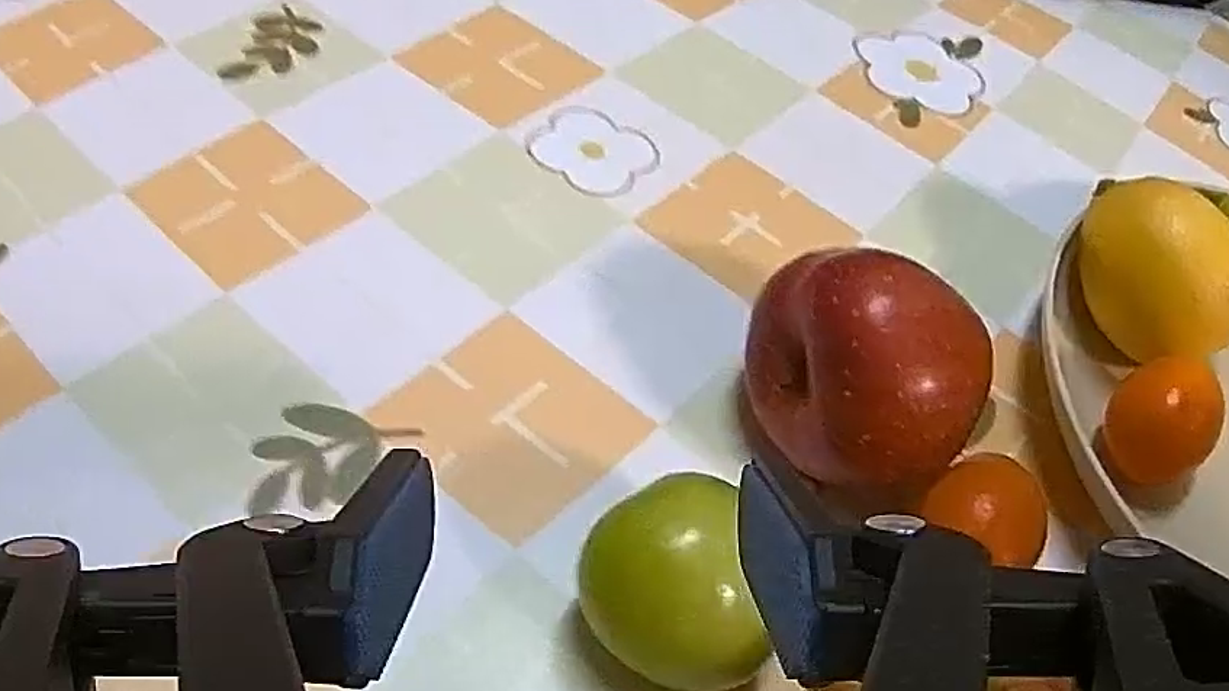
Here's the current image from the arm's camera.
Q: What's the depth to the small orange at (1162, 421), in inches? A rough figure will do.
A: The depth is 11 inches.
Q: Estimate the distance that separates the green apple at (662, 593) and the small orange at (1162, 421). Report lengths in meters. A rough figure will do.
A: Best guess: 0.16 meters.
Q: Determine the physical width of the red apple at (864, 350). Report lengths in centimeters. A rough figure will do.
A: Around 6 centimeters, I'd say.
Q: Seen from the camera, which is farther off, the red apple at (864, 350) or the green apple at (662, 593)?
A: I'd go with the red apple.
